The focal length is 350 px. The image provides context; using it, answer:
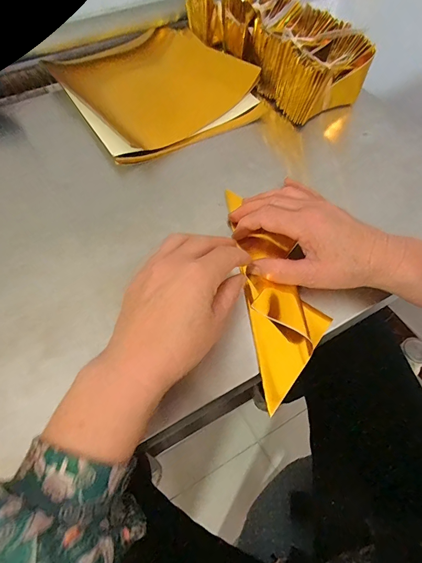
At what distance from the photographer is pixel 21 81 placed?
0.53 meters

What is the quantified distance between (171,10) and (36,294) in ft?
1.65

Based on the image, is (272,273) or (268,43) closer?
(272,273)

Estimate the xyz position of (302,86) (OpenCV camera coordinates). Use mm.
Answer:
(110, -232, 414)

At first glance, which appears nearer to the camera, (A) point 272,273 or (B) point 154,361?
(B) point 154,361

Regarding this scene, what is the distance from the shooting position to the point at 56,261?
34.6 centimetres

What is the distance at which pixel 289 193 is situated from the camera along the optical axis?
34.4 cm

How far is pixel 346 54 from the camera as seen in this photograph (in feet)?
1.42

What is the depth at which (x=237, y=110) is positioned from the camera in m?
0.46

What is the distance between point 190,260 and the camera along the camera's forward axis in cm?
24.9

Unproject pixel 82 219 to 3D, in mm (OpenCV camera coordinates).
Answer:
(-139, -67, 374)

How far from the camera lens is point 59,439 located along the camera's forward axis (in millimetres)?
193

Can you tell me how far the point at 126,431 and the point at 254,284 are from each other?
0.19 metres

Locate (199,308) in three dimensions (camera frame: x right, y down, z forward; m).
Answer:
(-0.008, 0.018, 0.236)

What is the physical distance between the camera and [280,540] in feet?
1.59

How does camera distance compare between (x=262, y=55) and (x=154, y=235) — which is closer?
(x=154, y=235)

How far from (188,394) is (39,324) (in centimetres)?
16.5

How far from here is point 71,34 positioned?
0.54 m

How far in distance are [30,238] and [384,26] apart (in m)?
0.80

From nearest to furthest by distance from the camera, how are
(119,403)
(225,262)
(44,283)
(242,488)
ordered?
(119,403) → (225,262) → (44,283) → (242,488)

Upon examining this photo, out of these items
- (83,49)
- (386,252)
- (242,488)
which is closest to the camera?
(386,252)

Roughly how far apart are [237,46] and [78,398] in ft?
1.56

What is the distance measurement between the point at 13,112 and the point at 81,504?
52.7cm
